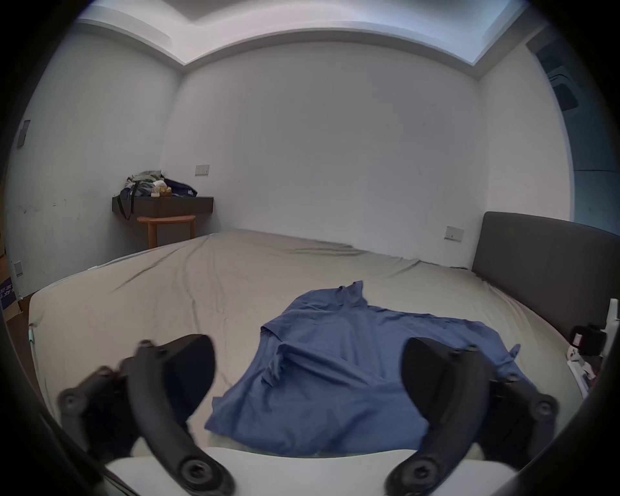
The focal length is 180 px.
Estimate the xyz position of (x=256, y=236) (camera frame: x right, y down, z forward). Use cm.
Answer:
(-42.4, -10.0, 141.1)

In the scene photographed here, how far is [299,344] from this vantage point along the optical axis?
332mm

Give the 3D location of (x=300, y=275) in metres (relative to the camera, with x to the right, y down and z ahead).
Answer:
(-0.042, 0.111, 0.757)

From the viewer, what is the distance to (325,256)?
115.1 cm

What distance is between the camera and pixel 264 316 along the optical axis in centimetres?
43.6

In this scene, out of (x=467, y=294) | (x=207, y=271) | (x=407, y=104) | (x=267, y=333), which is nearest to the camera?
(x=267, y=333)

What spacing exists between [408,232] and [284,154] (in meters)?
1.11

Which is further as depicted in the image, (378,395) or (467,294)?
(467,294)

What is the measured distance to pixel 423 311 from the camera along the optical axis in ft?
1.85

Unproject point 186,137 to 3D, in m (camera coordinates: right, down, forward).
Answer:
(-1.304, -1.176, 1.417)

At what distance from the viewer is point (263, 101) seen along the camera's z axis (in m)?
1.23

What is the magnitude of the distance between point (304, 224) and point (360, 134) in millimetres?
817

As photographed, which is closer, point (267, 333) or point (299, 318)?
point (267, 333)

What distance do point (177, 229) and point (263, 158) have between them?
867 mm

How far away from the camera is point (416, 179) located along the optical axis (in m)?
1.16

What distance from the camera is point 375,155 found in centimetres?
118.5

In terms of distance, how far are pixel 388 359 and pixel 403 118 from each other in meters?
1.57

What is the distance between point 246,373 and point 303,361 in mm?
106

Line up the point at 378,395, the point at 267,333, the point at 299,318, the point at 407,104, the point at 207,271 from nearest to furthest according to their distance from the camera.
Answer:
the point at 378,395 → the point at 267,333 → the point at 299,318 → the point at 207,271 → the point at 407,104

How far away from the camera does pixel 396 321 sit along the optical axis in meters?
0.49

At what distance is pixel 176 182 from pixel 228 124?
0.71 meters

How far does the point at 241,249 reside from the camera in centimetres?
99.4

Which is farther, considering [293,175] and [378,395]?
[293,175]
